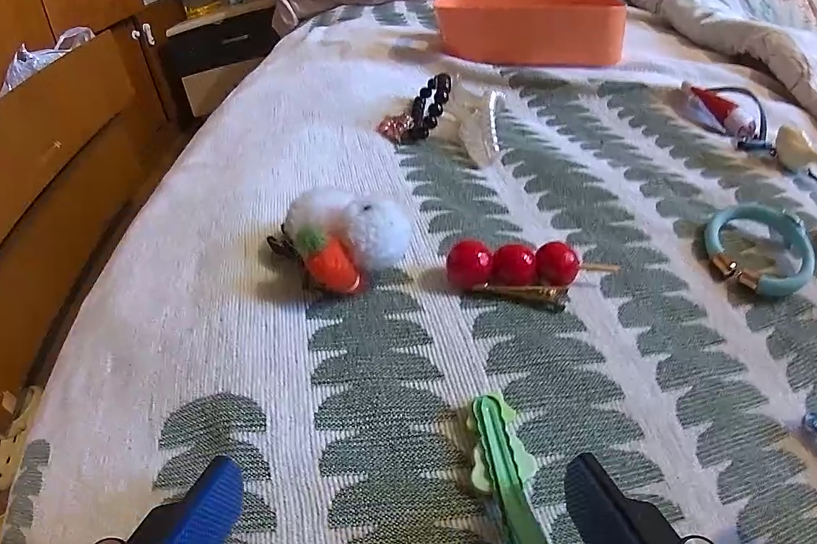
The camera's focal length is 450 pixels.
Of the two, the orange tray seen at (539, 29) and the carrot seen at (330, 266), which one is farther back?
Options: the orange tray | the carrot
the orange tray

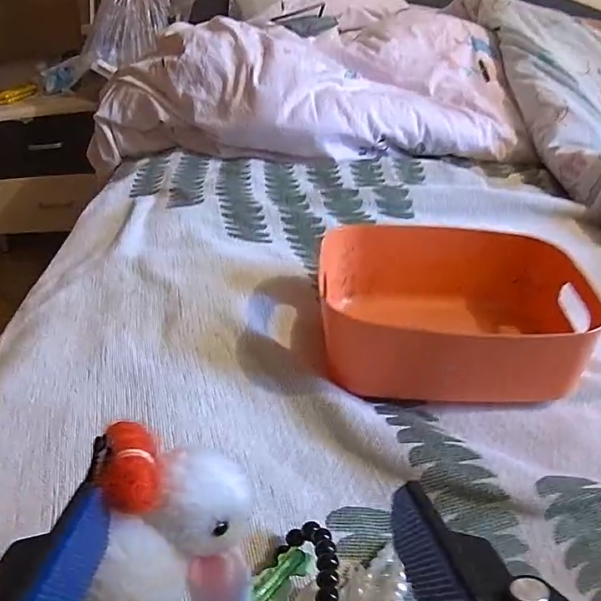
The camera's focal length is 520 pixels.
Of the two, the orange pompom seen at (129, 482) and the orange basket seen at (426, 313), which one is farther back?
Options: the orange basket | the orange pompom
the orange basket

